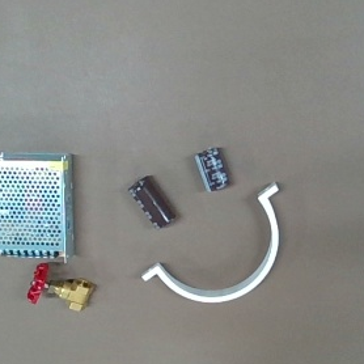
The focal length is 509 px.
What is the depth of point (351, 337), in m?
0.652
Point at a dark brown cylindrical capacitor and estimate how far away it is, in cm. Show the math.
Location: (153, 203)
Opposite edges: (137, 180), (169, 225)
Apparent size = sqrt((169 - 137)^2 + (225 - 180)^2) = 55 px
Physical size: about 6.6 cm
Distance = focal length * physical size / apparent size = 509 * 6.6 / 55 = 61.1 cm
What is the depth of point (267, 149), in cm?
61.3
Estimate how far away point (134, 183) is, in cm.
62.9
